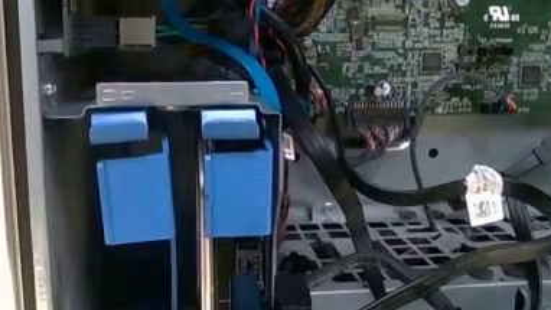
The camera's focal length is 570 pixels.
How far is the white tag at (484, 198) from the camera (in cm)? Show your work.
Real size: about 2.2 cm
Edges: (483, 166), (486, 223)
Apparent size = sqrt((486 - 483)^2 + (223 - 166)^2) = 57 px
Distance = focal length * real size / apparent size = 570 * 2.2 / 57 = 22.0 cm
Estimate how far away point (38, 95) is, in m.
0.15
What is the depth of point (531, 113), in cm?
32.0
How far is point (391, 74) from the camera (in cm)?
30.7
